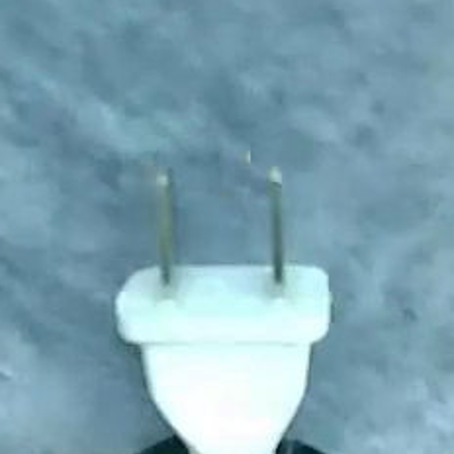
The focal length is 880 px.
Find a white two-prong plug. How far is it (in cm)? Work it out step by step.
Position in the image: (226, 335)
Edge pixels: (117, 324), (307, 379)
Size in the image = sqrt((307 - 117)^2 + (379 - 324)^2) = 198 px
Real size: about 2.4 cm
Depth = focal length * real size / size in the image = 880 * 2.4 / 198 = 10.7 cm
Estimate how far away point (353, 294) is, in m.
0.11
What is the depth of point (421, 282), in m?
0.11
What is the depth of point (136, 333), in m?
0.10
